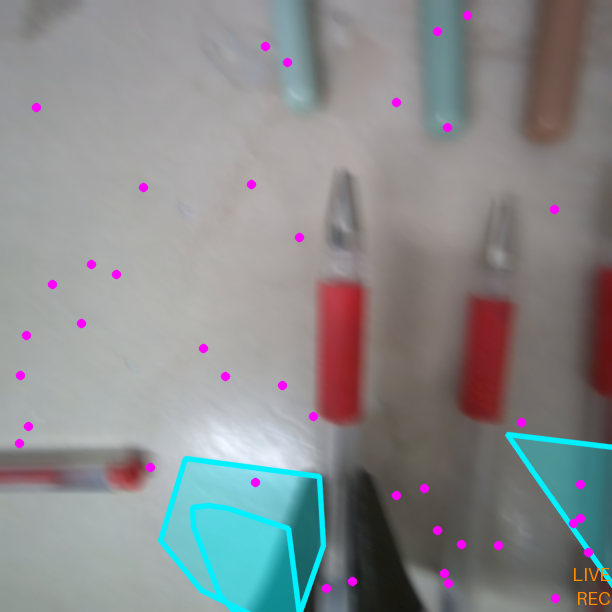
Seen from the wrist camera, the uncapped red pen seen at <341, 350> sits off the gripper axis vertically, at forty-five millimetres up.
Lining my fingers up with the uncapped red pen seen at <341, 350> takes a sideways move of two millimetres right.
